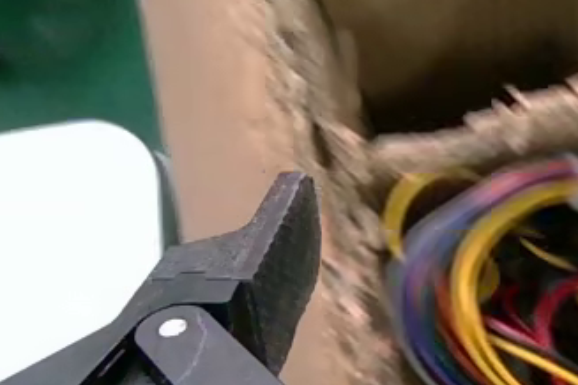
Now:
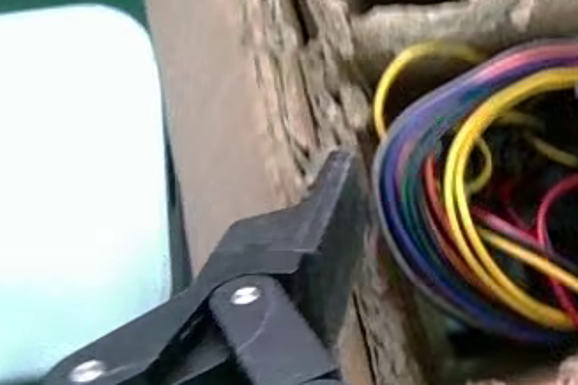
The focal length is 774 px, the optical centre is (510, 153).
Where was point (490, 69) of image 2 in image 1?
[489, 187]
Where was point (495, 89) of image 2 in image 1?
[497, 205]
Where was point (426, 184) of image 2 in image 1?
[439, 296]
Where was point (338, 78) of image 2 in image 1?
[355, 203]
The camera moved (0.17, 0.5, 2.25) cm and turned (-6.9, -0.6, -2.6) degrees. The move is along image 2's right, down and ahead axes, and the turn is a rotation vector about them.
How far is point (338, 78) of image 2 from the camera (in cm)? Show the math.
Same point in image 1: (355, 203)
Lens distortion: small
Corrected for the turn = (355, 203) rotated by (6.9, 0.6, 2.6) degrees = (363, 103)
Disparity in x = 363 - 338 = 25 px
Pixels from centre = 363 - 510 = -147 px
Depth = (focal length * move right - pixels from centre * move ahead) / disparity = (774 * 0.17 - (-147) * 2.25) / 25 = (131.58 - (-330.75)) / 25 = 462.33 / 25 = 18.5 cm
